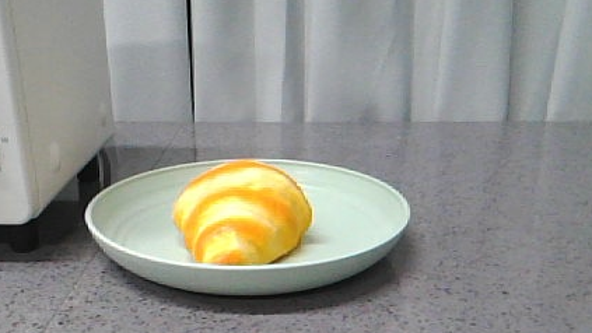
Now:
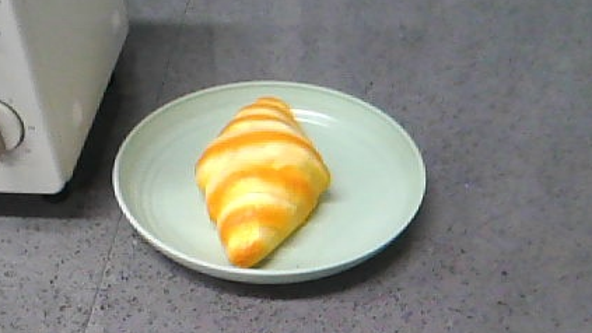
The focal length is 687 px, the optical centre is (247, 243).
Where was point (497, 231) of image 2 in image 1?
[492, 264]
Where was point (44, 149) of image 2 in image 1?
[15, 167]
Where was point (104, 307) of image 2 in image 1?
[62, 322]
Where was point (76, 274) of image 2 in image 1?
[35, 300]
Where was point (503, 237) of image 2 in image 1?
[498, 268]
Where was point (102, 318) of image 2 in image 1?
[59, 330]
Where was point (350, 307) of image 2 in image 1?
[339, 318]
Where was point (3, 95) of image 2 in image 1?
out of view
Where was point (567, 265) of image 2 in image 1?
[572, 286]
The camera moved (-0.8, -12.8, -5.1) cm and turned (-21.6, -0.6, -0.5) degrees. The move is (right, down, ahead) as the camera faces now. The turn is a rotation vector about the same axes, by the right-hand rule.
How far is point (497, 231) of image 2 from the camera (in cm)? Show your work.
In image 1: (492, 264)
Lens distortion: small
With the camera's turn undone = (492, 264) rotated by (21.6, 0.6, 0.5) degrees = (517, -3)
Shift in y = -3 - 231 = -234 px
Pixels from centre = -3 - 243 = -246 px
Depth = (focal length * move down - pixels from centre * move ahead) / shift = (687 * (-12.8) - (-246) * (-5.1)) / (-234) = (-8793.6 - 1254.6) / (-234) = -10048.2 / (-234) = 42.9 cm
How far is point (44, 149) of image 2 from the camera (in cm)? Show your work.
In image 1: (15, 167)
Lens distortion: small
With the camera's turn undone = (15, 167) rotated by (21.6, 0.6, 0.5) degrees = (-3, -122)
Shift in y = -122 - 149 = -271 px
Pixels from centre = -122 - 243 = -365 px
Depth = (focal length * move down - pixels from centre * move ahead) / shift = (687 * (-12.8) - (-365) * (-5.1)) / (-271) = (-8793.6 - 1861.5) / (-271) = -10655.1 / (-271) = 39.3 cm
